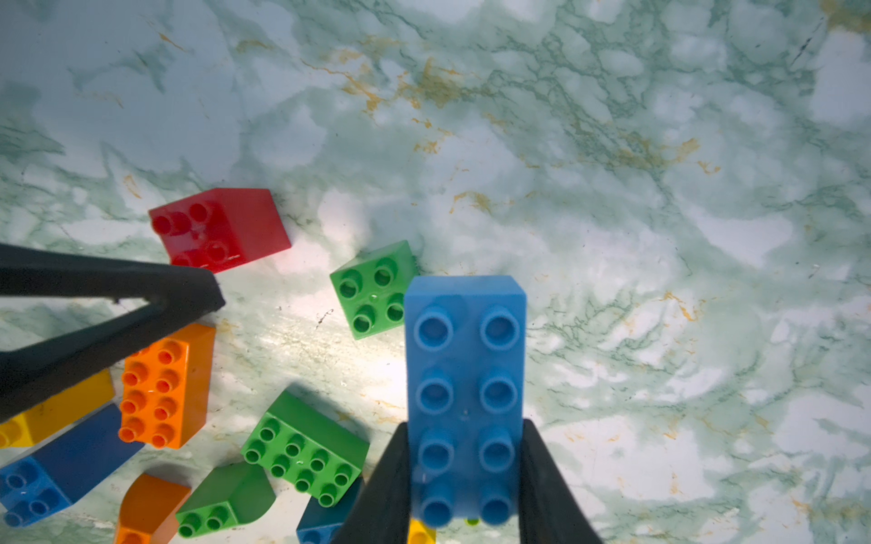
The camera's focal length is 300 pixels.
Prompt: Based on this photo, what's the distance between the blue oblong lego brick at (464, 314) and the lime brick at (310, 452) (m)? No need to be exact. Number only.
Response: 0.16

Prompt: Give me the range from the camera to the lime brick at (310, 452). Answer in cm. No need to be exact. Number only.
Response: 18

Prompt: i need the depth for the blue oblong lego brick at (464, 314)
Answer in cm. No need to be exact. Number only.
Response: 8

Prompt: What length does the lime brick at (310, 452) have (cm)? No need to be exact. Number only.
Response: 6

